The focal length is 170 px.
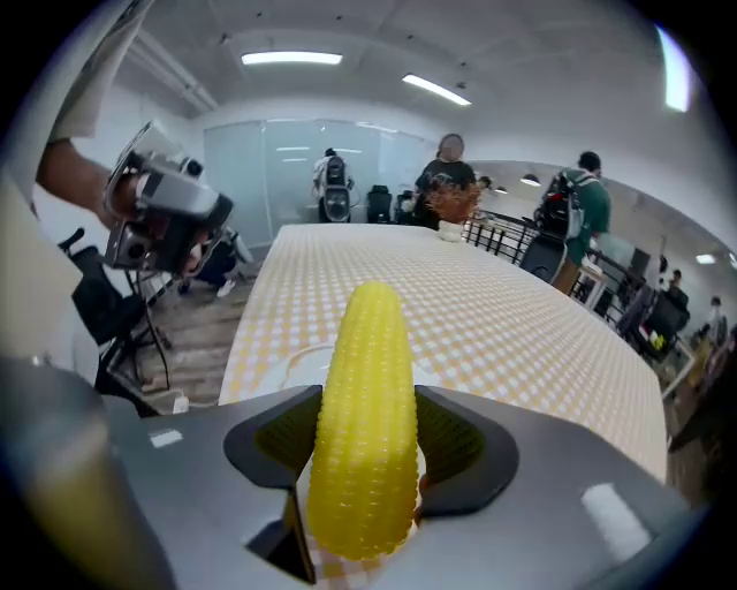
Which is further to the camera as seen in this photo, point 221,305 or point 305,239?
point 221,305

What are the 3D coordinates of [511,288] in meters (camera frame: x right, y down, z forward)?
(0.361, -0.021, 0.365)

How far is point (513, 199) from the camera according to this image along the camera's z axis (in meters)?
4.39

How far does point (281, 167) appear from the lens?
2.32m

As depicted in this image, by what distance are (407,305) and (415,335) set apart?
0.06 metres

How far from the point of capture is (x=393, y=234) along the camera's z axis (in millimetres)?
695

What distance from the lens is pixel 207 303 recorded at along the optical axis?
128.7 cm

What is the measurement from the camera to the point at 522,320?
256 millimetres

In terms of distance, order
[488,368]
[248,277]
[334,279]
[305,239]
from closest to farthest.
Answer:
[488,368]
[334,279]
[305,239]
[248,277]

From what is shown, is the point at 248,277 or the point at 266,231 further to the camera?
the point at 266,231

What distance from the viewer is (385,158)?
2.79m

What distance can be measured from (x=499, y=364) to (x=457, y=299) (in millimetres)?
145

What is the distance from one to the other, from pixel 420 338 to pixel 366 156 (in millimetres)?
3612

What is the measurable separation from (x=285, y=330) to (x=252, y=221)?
3309mm

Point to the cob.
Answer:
[366, 405]

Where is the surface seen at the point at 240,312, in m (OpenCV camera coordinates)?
(-1.059, 0.131, 1.250)

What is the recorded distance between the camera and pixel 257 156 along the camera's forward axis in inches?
81.87

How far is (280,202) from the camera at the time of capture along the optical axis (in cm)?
257.9
